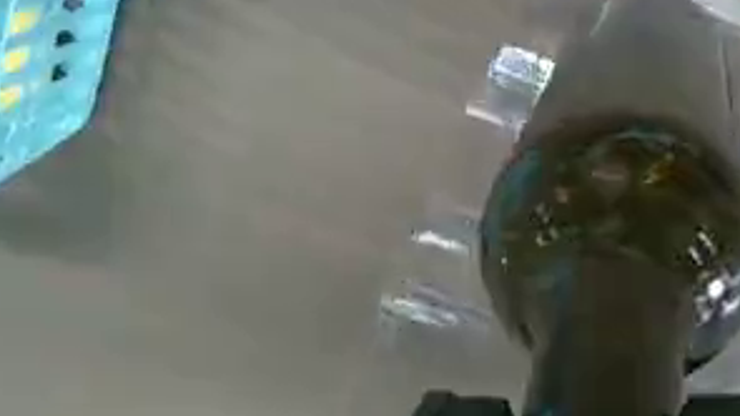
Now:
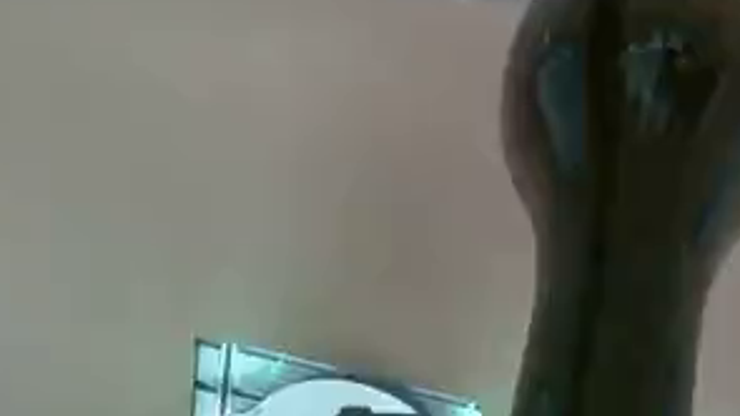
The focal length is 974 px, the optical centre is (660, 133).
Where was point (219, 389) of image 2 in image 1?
out of view
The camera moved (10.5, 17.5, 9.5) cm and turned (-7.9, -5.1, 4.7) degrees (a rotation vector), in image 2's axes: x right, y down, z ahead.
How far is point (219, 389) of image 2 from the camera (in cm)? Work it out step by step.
In image 1: out of view, so can't triangulate
Depth ≈ 67.1 cm
